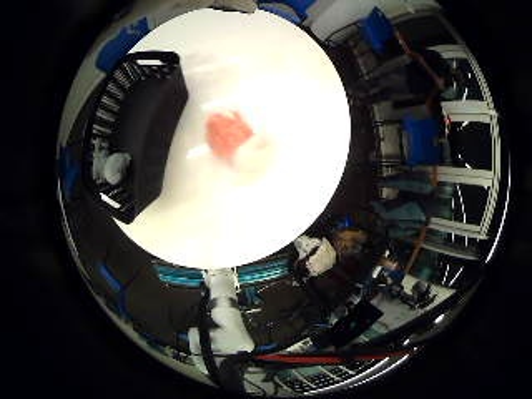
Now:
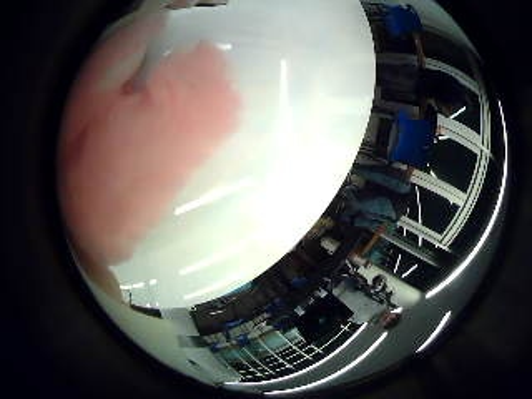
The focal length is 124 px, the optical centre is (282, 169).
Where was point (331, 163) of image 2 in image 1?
[321, 172]
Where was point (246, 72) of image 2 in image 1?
[276, 146]
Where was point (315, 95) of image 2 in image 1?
[301, 145]
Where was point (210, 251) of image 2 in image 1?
[266, 209]
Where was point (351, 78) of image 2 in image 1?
[322, 127]
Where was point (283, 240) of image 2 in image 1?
[301, 214]
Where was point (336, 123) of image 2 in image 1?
[317, 152]
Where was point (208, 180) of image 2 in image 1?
[268, 177]
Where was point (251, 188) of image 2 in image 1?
[282, 181]
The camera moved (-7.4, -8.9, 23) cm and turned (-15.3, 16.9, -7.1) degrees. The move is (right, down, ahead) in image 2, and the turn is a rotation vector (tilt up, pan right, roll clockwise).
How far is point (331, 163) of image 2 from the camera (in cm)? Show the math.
Same point in image 1: (321, 172)
Lens distortion: small
With the camera's turn undone = (321, 172) rotated by (15.3, -16.9, 7.1) degrees = (285, 141)
Disparity in x = 285 - 331 = -46 px
Pixels from centre = 285 - 282 = 3 px
Depth = (focal length · move right - pixels from centre · move ahead) / disparity = (124 · (-7.4) - 3 · 23) / (-46) = (-917.6 - 69) / (-46) = -986.6 / (-46) = 21.4 cm
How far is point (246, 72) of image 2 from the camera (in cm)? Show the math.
Same point in image 1: (276, 146)
Lens distortion: too large to triangulate
Estimated depth ≈ 8.3 cm
